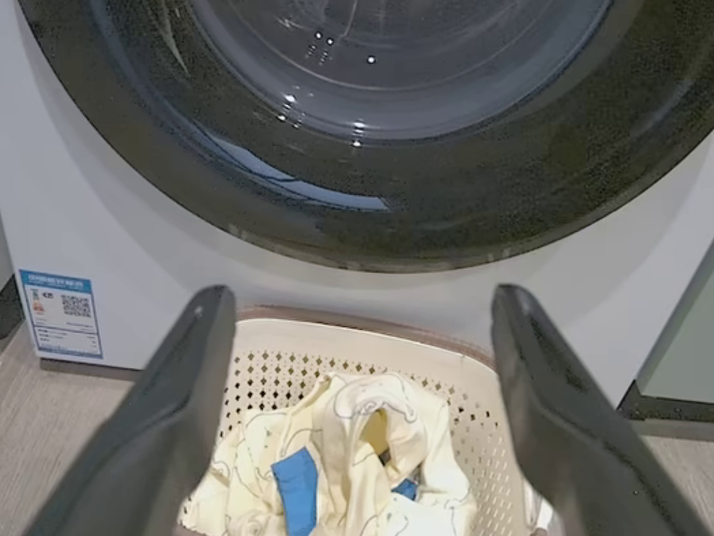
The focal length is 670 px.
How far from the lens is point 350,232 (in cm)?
51.5

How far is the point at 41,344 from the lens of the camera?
0.69 metres

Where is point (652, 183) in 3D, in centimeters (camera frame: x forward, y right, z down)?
(46.2, 20.8, -5.9)

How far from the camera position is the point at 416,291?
0.60 meters

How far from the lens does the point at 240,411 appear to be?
0.64 metres

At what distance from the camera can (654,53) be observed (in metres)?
0.41

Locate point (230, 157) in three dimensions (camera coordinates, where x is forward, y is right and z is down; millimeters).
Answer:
(491, -94, -82)

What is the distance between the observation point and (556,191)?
477mm

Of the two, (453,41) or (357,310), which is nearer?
(453,41)

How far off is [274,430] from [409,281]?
0.19 metres

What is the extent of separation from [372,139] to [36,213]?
30.4 centimetres

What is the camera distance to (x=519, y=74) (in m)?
0.47

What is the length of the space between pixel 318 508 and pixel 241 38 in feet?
1.21

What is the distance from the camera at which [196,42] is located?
46.4 centimetres

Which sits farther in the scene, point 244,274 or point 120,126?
point 244,274

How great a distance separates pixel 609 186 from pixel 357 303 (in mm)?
251

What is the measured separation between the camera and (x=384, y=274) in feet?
1.95

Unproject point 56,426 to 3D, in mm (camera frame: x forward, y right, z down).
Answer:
(683, -302, 159)

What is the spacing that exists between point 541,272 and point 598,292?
58 mm

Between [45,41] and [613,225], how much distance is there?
0.45 metres
